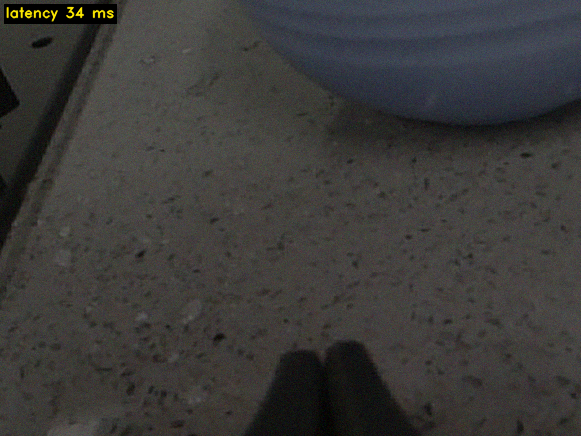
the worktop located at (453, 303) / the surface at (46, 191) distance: 13.3 cm
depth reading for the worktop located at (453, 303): 16.9 cm
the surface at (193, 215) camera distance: 21.5 cm
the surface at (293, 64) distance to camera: 20.3 cm
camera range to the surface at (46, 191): 24.3 cm
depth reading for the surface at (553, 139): 20.2 cm
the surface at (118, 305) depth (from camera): 19.4 cm
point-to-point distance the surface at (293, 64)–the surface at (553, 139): 7.0 cm
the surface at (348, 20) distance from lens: 16.8 cm
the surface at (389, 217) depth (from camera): 19.5 cm
